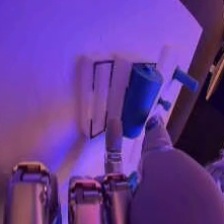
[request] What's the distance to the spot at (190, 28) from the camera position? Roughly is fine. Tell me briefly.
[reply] It's roughly 0.20 metres from the lens.
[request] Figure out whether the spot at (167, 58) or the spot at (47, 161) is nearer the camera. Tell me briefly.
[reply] The spot at (47, 161), it seems.
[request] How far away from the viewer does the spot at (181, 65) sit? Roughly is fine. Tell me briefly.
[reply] It's about 0.24 metres away.
